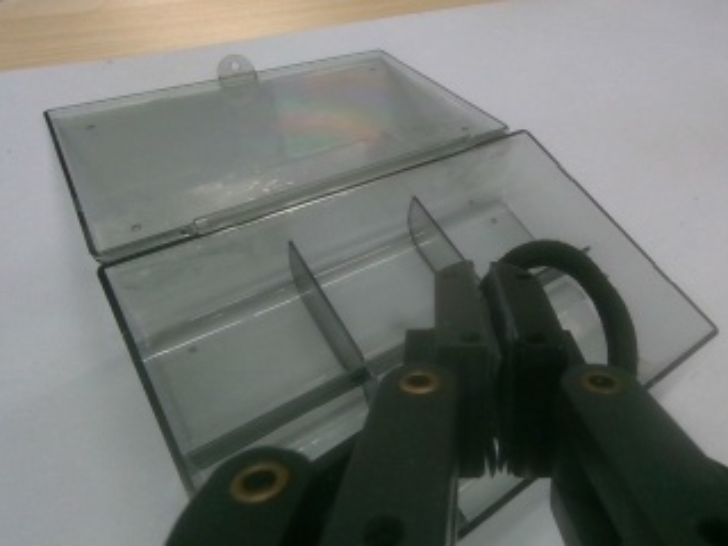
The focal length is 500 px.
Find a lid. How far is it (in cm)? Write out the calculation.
Position in the image: (249, 137)
Edges: (72, 188), (429, 79)
Size in pixels = √((429 - 72)² + (188 - 79)²) = 373 px
Physical size ≈ 19.8 cm
Distance from the camera = focal length × physical size / size in pixels = 500 × 19.8 / 373 = 26.5 cm
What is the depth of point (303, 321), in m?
0.199
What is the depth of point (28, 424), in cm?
16.1
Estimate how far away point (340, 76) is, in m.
0.291
